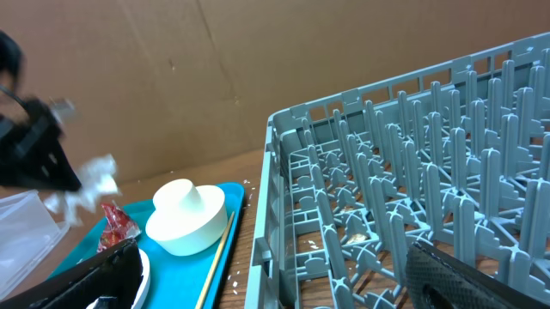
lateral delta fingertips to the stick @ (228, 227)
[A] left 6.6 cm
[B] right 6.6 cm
[A] left 6.6 cm
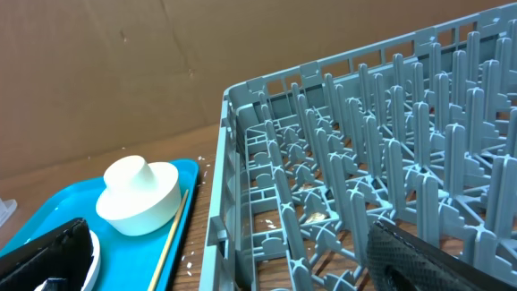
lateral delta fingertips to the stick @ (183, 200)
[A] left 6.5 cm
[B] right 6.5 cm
[A] left 6.5 cm
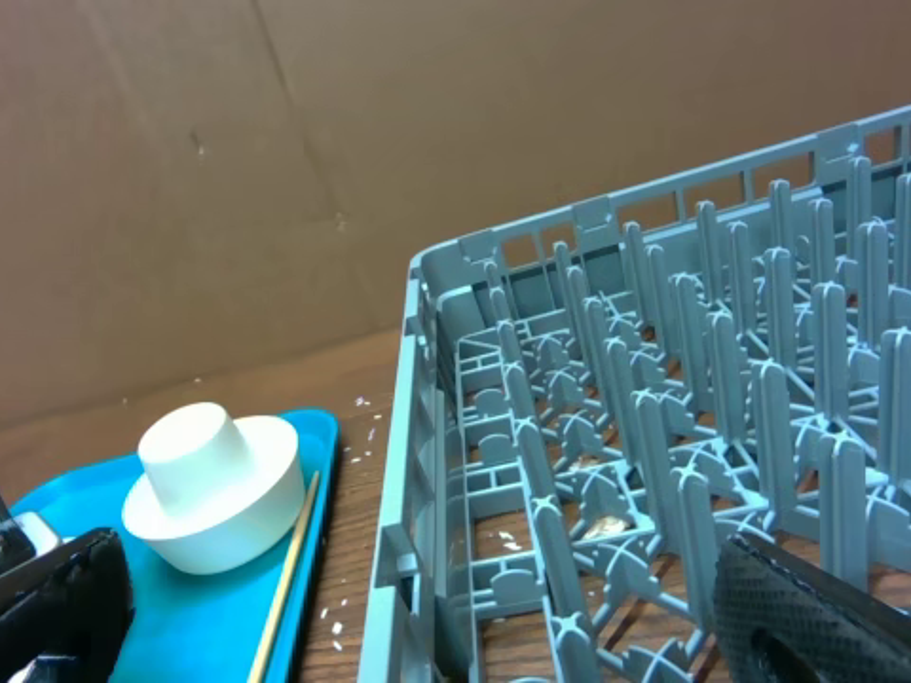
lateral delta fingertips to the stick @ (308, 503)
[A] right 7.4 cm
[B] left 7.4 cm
[B] left 7.4 cm
